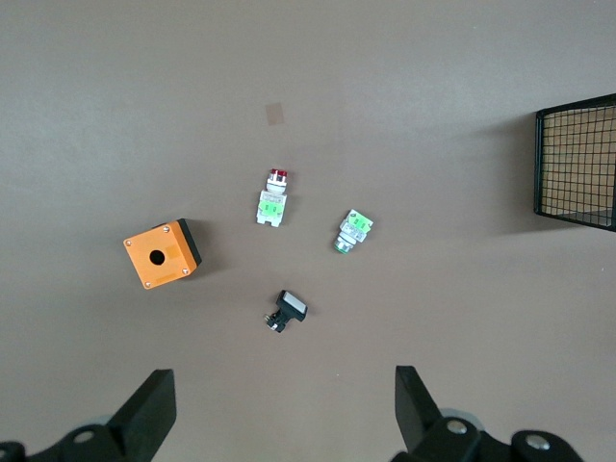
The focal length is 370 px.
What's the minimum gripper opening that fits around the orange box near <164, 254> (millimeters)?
About 87 mm.

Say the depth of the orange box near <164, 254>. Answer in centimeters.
About 51.9 cm.

